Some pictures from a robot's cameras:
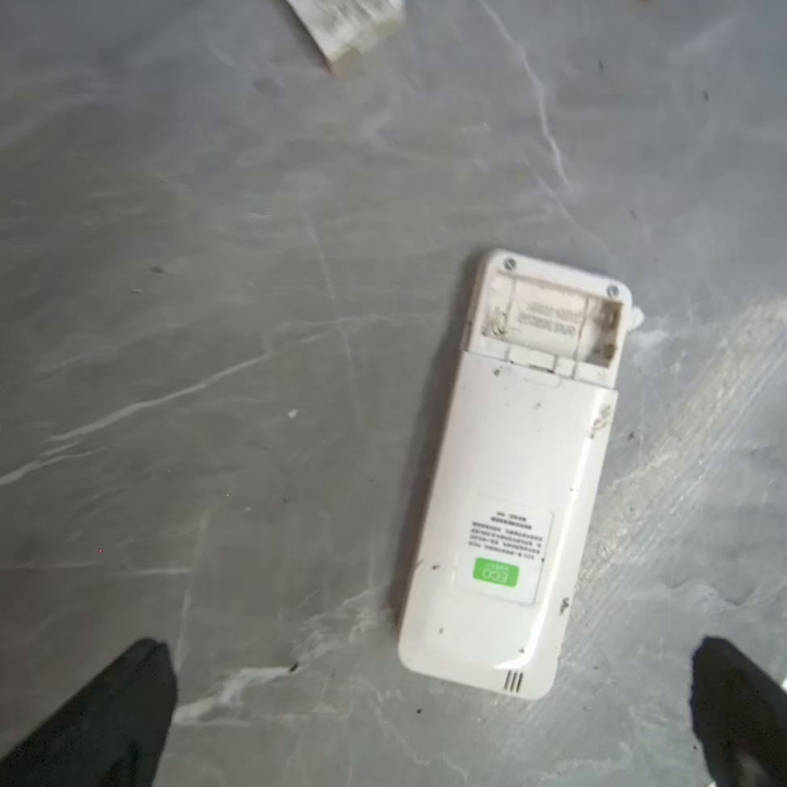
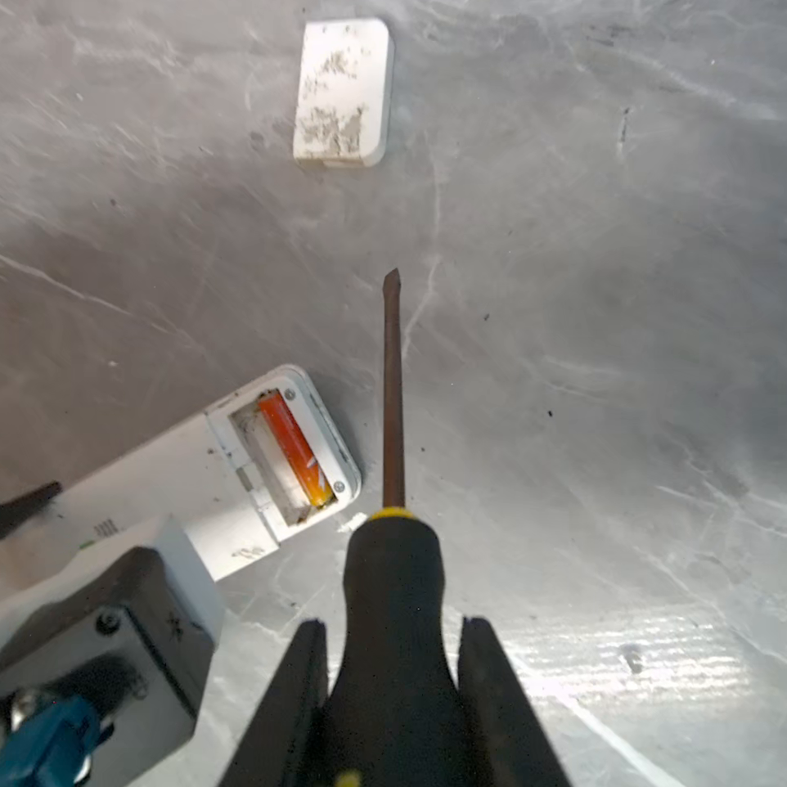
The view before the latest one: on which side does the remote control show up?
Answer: right
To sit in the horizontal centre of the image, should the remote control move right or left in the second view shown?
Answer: right
